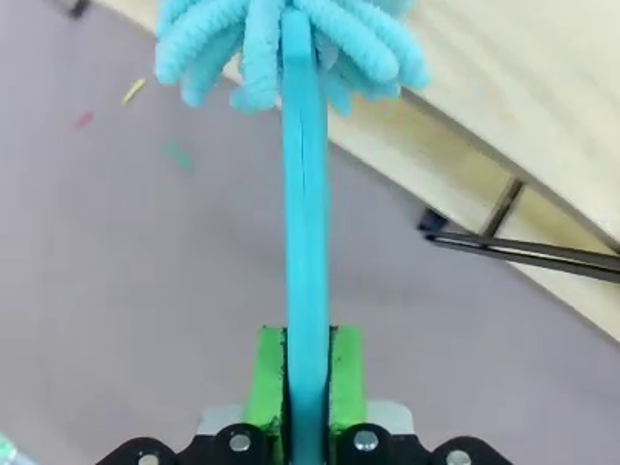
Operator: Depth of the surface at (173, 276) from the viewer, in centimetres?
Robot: Approx. 51.6 centimetres.
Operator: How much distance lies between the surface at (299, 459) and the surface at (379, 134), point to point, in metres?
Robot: Approx. 0.265 metres.
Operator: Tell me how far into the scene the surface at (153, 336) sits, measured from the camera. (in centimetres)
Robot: Approx. 51.9 centimetres.
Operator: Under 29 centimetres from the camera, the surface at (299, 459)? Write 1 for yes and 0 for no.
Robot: 1
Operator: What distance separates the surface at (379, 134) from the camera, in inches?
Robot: Approx. 14.0 inches.
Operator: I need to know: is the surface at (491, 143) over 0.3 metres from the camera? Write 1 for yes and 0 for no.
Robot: 0
